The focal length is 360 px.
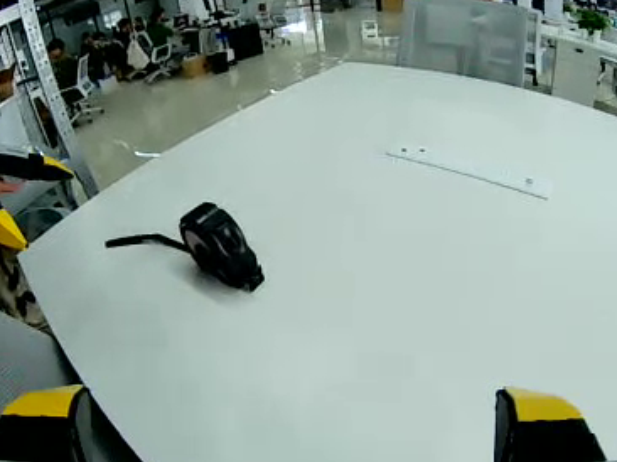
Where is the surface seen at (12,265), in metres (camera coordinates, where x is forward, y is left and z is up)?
(0.900, 0.992, -0.122)

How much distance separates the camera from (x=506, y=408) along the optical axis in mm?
88

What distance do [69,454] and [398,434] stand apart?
0.265 metres

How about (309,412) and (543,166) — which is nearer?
(309,412)

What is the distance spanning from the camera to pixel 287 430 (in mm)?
269

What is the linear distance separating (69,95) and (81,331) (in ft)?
14.602

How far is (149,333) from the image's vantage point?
36.2cm

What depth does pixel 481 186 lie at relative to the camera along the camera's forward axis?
51.3 centimetres

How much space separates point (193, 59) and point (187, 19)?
128.7 cm

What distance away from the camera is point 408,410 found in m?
0.273

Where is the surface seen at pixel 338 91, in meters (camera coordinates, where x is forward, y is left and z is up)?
(0.913, -0.083, 0.374)

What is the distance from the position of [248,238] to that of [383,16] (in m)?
6.275

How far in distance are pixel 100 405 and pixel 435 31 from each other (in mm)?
1331

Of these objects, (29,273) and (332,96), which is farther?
(332,96)

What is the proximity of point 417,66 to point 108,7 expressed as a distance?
6.606 meters

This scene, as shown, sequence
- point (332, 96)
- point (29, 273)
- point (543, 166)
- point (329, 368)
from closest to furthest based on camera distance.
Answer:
point (329, 368)
point (29, 273)
point (543, 166)
point (332, 96)

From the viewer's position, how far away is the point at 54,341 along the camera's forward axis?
36.5 centimetres

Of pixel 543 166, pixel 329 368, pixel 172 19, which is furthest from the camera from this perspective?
pixel 172 19

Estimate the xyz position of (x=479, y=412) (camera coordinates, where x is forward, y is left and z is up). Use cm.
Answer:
(25.8, -15.2, -15.7)

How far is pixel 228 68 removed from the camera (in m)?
4.634

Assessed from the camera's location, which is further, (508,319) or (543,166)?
(543,166)

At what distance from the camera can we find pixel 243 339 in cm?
34.8

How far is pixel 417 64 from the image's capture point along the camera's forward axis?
3.732 ft
